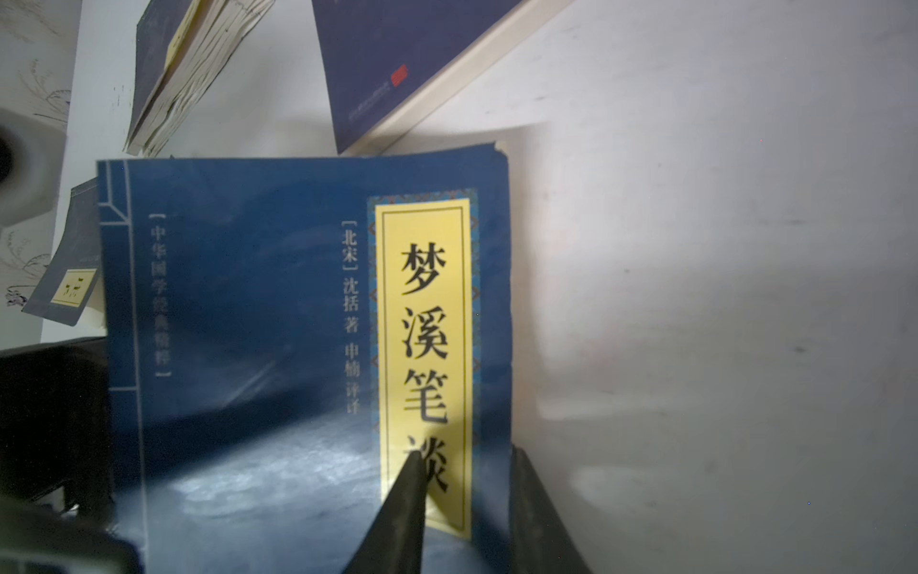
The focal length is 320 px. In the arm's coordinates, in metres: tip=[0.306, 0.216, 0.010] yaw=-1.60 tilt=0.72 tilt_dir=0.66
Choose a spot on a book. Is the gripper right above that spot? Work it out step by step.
Book: pixel (272, 299)
Going straight down, the gripper lands at: (460, 468)
Gap right in the image ≈ -0.061 m
Gap up in the image ≈ 0.046 m
Image right, in the arm's axes = (cos(yaw), sin(yaw)) = (cos(-1.60), sin(-1.60)) = (-0.029, -1.000)
Image up, in the arm's axes = (-sin(yaw), cos(yaw)) = (1.000, -0.029)
Move = gap right × image right + gap up × image up = -0.061 × (-0.029, -1.000) + 0.046 × (1.000, -0.029) = (0.048, 0.060) m
New position = tip + move = (0.306, 0.216) + (0.048, 0.060) = (0.354, 0.276) m
Distance to move = √(0.048² + 0.060²) = 0.077 m
Lined up (within 0.02 m)? 0.077 ≥ 0.02, so no
